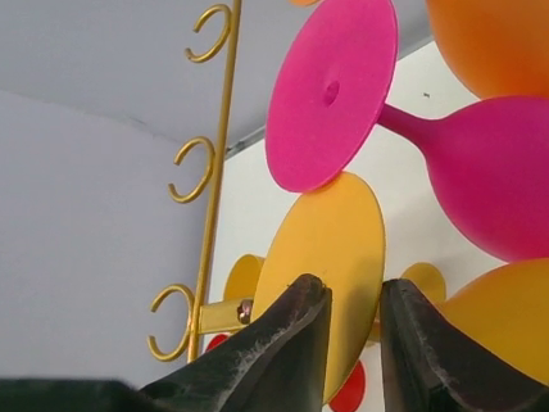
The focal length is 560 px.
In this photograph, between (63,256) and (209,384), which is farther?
(63,256)

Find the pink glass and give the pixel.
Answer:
[531,177]

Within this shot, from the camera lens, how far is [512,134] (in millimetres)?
214

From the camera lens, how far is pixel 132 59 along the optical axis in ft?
2.79

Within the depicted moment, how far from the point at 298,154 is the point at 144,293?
88.1cm

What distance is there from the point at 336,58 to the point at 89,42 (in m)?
0.70

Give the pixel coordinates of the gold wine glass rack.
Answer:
(225,100)

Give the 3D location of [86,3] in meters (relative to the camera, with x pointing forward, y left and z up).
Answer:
(0.726, 0.226, 0.249)

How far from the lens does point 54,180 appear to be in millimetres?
991

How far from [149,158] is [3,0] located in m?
0.40

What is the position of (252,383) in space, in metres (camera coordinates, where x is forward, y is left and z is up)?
(0.074, 0.003, -0.023)

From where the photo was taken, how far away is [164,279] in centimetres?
105.8

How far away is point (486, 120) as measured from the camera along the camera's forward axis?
217 millimetres

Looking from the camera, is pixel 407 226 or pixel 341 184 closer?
pixel 341 184

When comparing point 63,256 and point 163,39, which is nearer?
point 163,39

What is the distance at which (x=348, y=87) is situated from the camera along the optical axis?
0.609 feet

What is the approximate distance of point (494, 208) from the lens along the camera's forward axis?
0.724ft

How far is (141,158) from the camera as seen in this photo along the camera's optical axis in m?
1.08

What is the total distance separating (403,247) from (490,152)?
0.42 meters
